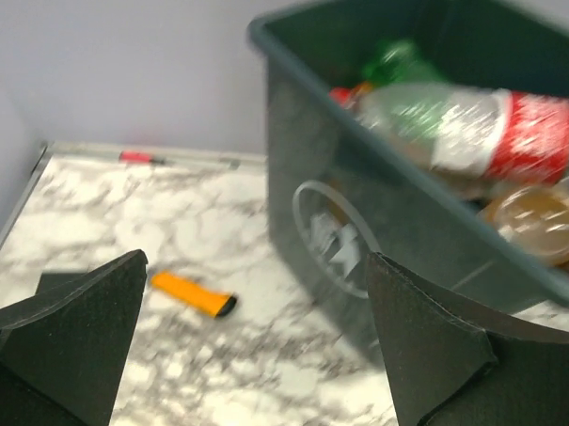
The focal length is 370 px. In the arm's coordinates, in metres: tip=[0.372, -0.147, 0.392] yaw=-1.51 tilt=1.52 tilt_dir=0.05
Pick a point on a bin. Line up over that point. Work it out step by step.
Bin: pixel (347, 198)
Going straight down, the gripper lands at: (237, 413)
Gap right in the picture ~ 0.082 m
Gap up in the picture ~ 0.123 m
Picture right, in the arm's axes = (cos(yaw), sin(yaw)) = (cos(-1.51), sin(-1.51)) = (0.061, -0.998)
Picture up, in the arm's axes = (-sin(yaw), cos(yaw)) = (0.998, 0.061)
Move = gap right * picture right + gap up * picture up = 0.082 * (0.061, -0.998) + 0.123 * (0.998, 0.061) = (0.128, -0.074) m
New position = tip + move = (0.372, -0.147) + (0.128, -0.074) = (0.500, -0.221) m
Distance to move = sqrt(0.128**2 + (-0.074)**2) = 0.148 m
Lined up already (within 0.02 m)? 0.148 >= 0.02, so no
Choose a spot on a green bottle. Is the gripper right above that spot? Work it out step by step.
Green bottle: pixel (399, 63)
Going straight down, the gripper lands at: (237, 413)
Gap right in the picture ~ 0.148 m
Gap up in the picture ~ 0.283 m
Picture right, in the arm's axes = (cos(yaw), sin(yaw)) = (cos(-1.51), sin(-1.51)) = (0.061, -0.998)
Picture up, in the arm's axes = (-sin(yaw), cos(yaw)) = (0.998, 0.061)
Move = gap right * picture right + gap up * picture up = 0.148 * (0.061, -0.998) + 0.283 * (0.998, 0.061) = (0.291, -0.130) m
New position = tip + move = (0.372, -0.147) + (0.291, -0.130) = (0.663, -0.277) m
Distance to move = sqrt(0.291**2 + (-0.130)**2) = 0.319 m
Lined up (within 0.02 m)? 0.319 >= 0.02, so no
